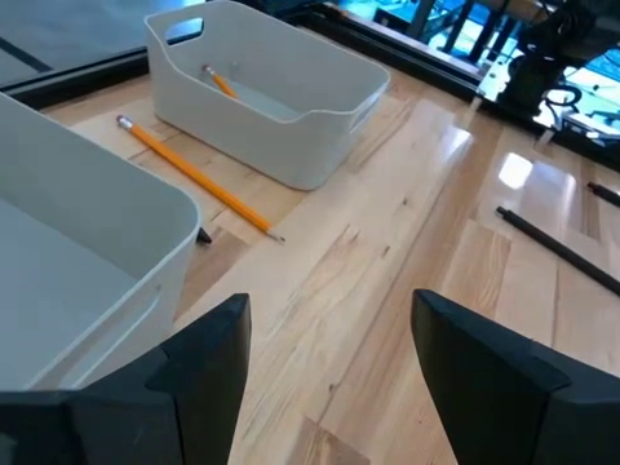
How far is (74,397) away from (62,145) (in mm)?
221

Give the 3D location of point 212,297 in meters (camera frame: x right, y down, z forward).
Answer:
(-0.061, 0.041, 0.259)

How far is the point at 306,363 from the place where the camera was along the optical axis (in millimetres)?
245

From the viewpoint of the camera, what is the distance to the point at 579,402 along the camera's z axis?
2.16 inches

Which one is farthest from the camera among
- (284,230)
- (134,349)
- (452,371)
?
(284,230)

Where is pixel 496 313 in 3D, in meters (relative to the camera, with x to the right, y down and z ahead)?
(0.140, 0.061, 0.321)

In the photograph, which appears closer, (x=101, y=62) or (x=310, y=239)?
(x=310, y=239)

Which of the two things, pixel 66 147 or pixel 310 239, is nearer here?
pixel 66 147

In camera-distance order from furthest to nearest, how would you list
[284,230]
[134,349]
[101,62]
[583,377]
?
[101,62] → [284,230] → [134,349] → [583,377]

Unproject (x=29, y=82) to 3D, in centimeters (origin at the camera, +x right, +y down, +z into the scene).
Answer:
(-23.6, -12.6, 33.9)

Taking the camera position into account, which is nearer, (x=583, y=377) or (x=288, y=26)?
(x=583, y=377)

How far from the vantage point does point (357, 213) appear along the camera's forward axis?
0.362 m

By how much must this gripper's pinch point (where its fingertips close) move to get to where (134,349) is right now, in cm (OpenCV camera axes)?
(-9.1, 3.7, 9.1)

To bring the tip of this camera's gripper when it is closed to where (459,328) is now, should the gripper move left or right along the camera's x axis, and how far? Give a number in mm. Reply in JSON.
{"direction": "right", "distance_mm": 24}

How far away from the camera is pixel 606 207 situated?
0.502 m

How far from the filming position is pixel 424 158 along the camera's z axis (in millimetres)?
466

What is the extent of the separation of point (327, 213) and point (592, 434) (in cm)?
30.2

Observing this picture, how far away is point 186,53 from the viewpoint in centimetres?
40.7

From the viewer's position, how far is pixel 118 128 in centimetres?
35.6

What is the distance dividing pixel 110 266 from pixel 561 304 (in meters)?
0.346

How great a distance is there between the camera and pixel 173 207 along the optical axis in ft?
0.676

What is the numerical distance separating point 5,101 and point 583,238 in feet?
1.635

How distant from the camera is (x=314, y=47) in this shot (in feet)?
1.369

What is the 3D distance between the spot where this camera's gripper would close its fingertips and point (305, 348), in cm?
15.1

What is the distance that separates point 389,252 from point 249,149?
0.143m

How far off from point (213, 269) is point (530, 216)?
0.333m

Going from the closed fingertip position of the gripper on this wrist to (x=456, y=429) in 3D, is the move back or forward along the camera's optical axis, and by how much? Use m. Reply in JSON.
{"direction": "back", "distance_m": 0.025}
